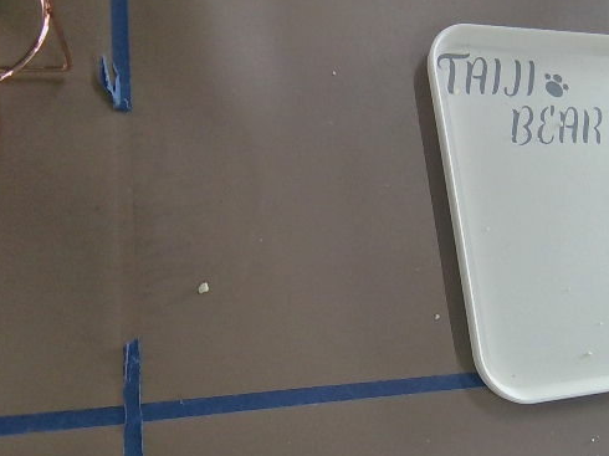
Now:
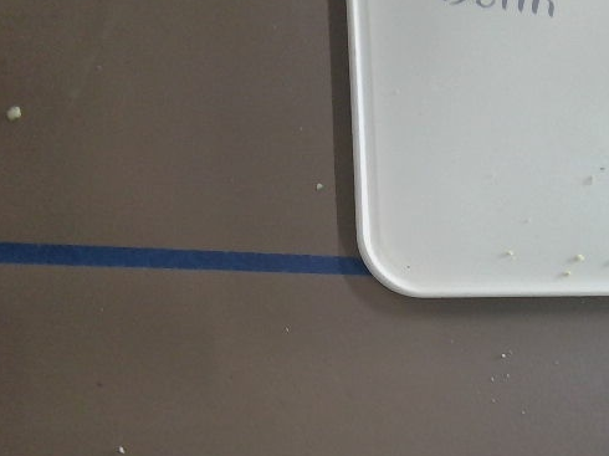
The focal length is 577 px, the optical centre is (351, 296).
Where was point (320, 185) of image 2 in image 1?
[437, 316]
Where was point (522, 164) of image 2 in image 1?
[591, 276]
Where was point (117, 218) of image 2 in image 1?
[290, 364]
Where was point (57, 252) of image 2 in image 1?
[249, 399]
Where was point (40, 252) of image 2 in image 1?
[236, 401]
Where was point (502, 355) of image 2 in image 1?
[592, 440]
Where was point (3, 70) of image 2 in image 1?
[189, 252]
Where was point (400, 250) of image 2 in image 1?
[506, 362]
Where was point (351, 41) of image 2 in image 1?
[449, 191]
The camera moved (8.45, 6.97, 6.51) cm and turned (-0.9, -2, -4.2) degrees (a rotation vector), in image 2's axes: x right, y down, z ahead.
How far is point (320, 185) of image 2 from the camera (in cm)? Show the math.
In image 1: (437, 316)
Lens distortion: small
With the camera's turn undone = (437, 316) rotated by (0.9, 2, 4.2) degrees = (456, 314)
Shift in x = 456 - 320 = 136 px
Pixels from centre = 456 - 351 = 105 px
Depth = (focal length * move right - pixels from centre * move ahead) / shift = (577 * 8.45 - 105 * 6.51) / 136 = (4875.65 - 683.55) / 136 = 4192.1 / 136 = 30.8 cm
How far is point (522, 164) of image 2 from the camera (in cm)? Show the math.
In image 1: (591, 276)
Lens distortion: small
With the camera's turn undone = (591, 276) rotated by (0.9, 2, 4.2) degrees = (616, 285)
Shift in y = 285 - 164 = 121 px
Pixels from centre = 285 - 296 = -11 px
Depth = (focal length * move down - pixels from centre * move ahead) / shift = (577 * 6.97 - (-11) * 6.51) / 121 = (4021.69 - (-71.61)) / 121 = 4093.3 / 121 = 33.8 cm
